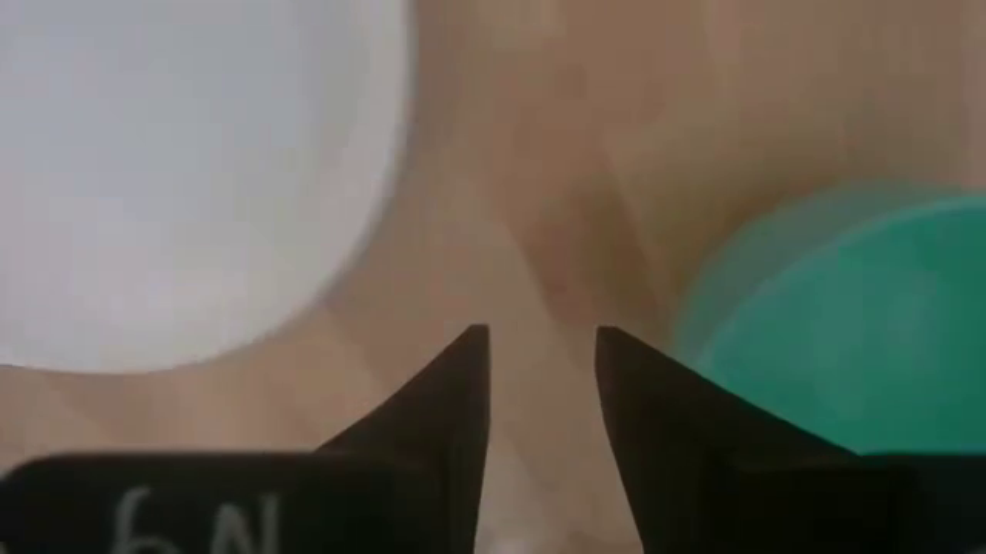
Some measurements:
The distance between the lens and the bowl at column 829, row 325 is 9 inches.
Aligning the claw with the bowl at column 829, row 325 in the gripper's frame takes 6 inches right and 2 inches down.
